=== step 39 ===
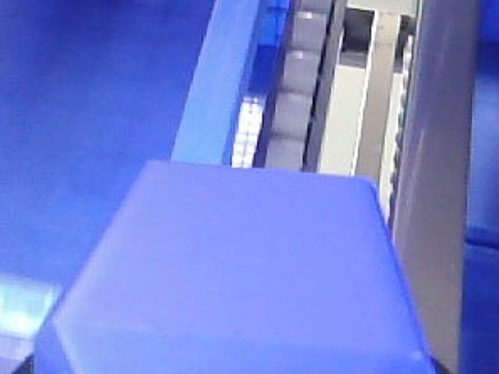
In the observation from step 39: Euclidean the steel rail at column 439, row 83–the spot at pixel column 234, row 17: 7.6 in
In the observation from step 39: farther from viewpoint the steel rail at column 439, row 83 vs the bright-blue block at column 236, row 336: the steel rail
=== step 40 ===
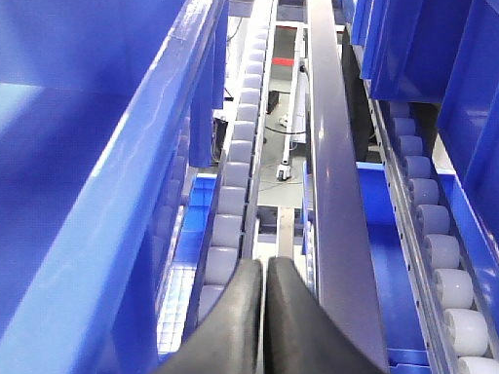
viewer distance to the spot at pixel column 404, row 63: 19.8 in
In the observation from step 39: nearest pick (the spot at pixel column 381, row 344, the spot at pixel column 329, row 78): the spot at pixel column 381, row 344
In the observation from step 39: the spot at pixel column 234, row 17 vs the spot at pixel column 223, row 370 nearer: the spot at pixel column 223, row 370
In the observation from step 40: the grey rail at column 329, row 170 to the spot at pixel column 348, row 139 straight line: 2.1 in
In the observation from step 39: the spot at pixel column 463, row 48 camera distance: 19.6 in
